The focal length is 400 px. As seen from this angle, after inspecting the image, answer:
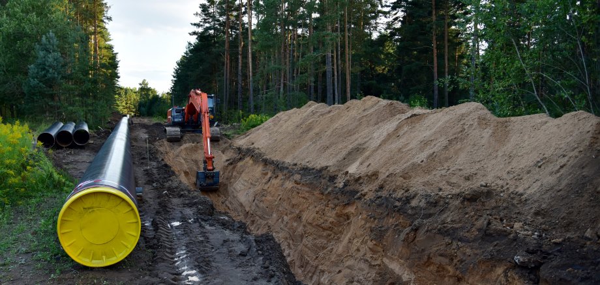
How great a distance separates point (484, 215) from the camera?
519 cm

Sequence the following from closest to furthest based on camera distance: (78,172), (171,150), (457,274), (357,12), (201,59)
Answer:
(457,274) → (78,172) → (171,150) → (357,12) → (201,59)

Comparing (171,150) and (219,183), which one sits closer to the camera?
(219,183)

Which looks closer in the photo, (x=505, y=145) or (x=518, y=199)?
(x=518, y=199)

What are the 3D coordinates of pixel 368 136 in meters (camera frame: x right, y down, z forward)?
(1.72, -0.14, 10.00)

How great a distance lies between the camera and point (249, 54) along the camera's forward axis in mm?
30922

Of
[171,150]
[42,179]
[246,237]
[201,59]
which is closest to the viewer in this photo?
[246,237]

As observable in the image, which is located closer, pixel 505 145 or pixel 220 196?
pixel 505 145

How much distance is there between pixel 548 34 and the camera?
9.70 meters

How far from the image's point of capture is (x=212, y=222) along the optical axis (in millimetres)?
9914

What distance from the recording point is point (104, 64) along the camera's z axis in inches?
1529

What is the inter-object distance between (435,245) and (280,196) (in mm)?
5583

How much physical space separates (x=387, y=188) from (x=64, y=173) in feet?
32.7

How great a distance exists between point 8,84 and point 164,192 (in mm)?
22061

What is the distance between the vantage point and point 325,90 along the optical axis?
4372 centimetres

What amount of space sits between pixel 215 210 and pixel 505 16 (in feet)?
31.5

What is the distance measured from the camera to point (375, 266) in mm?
6145

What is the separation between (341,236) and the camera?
745cm

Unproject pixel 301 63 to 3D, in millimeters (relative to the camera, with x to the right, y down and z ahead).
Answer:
(109, -5281, 26688)

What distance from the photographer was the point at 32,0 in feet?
97.8

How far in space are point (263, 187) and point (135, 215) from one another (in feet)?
18.7

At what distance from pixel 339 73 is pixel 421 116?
2397 centimetres

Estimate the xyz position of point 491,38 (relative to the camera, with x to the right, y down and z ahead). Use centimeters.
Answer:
(529, -289, 1107)
